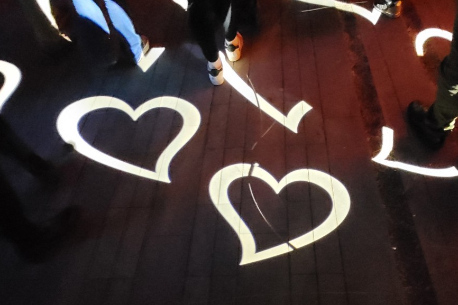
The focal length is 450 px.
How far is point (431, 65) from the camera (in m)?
2.708
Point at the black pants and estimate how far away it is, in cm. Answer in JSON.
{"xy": [212, 17], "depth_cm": 244.6}
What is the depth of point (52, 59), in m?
3.101
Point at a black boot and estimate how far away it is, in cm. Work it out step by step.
Pixel: (425, 126)
Edge pixels: (410, 103), (440, 147)
Apparent size = √((440 − 410)² + (147 − 103)²) = 53 px
Real size ≈ 27.7 cm
Distance = focal length × real size ÷ apparent size = 450 × 27.7 ÷ 53 = 235.2 cm
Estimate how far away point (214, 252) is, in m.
2.056
